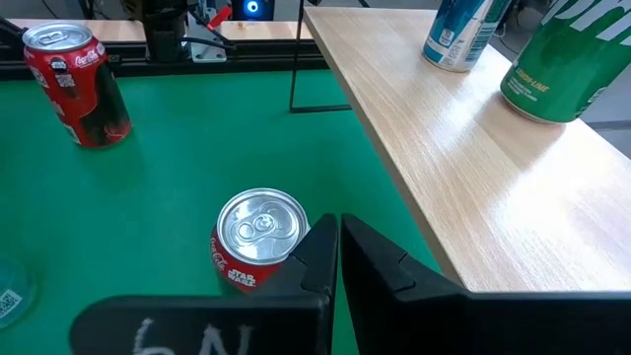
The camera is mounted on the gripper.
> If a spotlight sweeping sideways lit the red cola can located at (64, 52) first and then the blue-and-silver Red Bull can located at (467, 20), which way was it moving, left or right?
right
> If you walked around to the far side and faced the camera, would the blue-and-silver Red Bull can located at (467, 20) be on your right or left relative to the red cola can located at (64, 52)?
left
